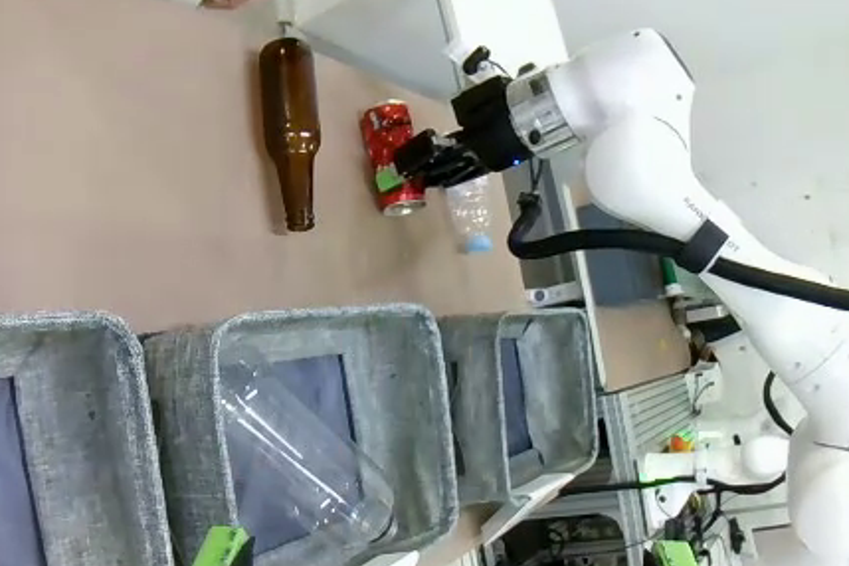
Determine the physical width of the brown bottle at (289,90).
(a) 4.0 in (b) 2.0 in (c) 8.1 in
b
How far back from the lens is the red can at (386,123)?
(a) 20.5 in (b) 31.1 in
b
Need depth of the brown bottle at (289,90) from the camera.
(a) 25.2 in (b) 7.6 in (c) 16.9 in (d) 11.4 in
a
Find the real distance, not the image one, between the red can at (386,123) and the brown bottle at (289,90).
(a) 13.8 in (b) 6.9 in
b
